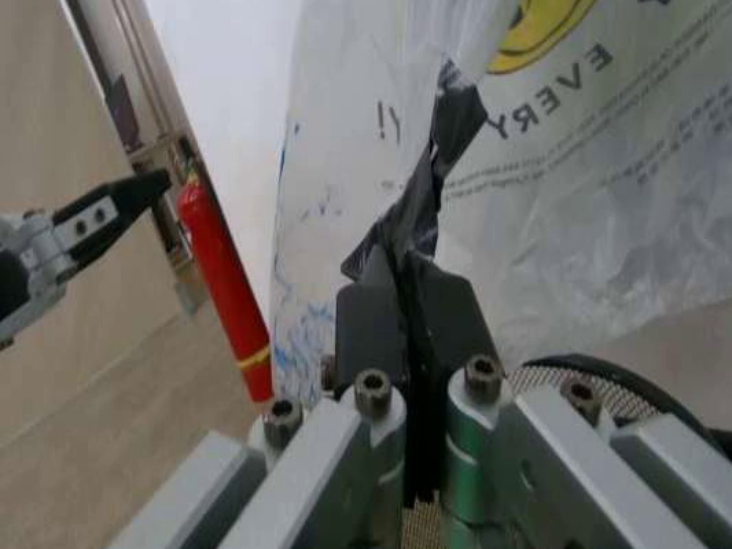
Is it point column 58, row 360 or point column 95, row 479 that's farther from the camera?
point column 58, row 360
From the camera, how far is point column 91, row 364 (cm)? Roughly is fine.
186cm
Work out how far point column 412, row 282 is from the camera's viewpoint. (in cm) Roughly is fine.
12cm
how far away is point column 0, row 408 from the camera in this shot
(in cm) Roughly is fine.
164cm
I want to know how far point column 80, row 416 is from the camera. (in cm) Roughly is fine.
156cm
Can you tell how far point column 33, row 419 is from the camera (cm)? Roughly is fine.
171cm
